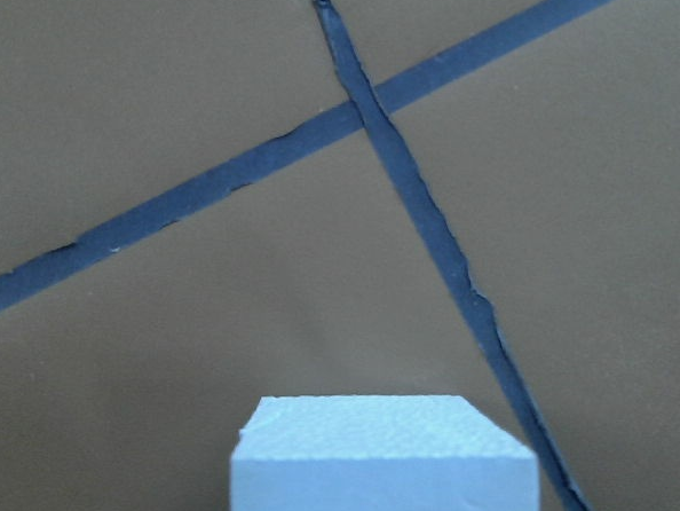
Give me the depth of the spot at (247, 124). I need it in metres. Answer: Roughly 0.165 m.
How far from the camera would you say the spot at (323, 181) is? I need it in metres. Answer: Close to 0.165 m.
How far is it from the spot at (247, 124) over to the spot at (323, 181)? I need it in metres. Answer: Around 0.029 m.
At what distance from the camera does the spot at (164, 316) appear? I need it in metres. Answer: Depth: 0.162 m.
